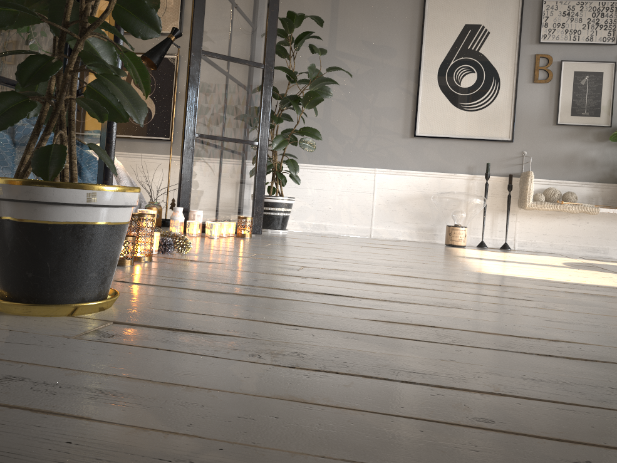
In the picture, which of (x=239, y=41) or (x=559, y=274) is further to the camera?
(x=239, y=41)

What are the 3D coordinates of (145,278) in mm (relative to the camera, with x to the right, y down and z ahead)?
(-530, 152, 1814)

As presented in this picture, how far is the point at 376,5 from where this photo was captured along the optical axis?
4.72 m

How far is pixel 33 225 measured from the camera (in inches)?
46.4

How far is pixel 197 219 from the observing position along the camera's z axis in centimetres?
355

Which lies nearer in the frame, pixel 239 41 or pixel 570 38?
pixel 239 41

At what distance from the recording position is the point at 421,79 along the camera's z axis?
4657mm

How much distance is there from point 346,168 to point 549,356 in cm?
368

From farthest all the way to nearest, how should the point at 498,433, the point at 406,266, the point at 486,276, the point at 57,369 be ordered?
the point at 406,266, the point at 486,276, the point at 57,369, the point at 498,433

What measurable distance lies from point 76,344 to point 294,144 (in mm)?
3770

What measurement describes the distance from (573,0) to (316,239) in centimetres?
288

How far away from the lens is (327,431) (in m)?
0.74

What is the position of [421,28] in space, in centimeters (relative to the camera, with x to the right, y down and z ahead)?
(97, -174, 466)

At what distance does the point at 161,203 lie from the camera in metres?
5.13

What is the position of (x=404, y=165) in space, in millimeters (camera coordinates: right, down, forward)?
(823, -571, 4739)

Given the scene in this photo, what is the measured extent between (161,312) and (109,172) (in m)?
0.72

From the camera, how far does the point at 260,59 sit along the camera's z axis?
3.87m

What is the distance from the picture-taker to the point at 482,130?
4594 millimetres

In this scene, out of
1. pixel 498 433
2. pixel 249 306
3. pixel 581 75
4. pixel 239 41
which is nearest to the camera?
pixel 498 433

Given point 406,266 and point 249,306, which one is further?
point 406,266

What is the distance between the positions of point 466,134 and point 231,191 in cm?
209

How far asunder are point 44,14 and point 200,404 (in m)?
1.36

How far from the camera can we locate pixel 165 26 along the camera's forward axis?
503 centimetres
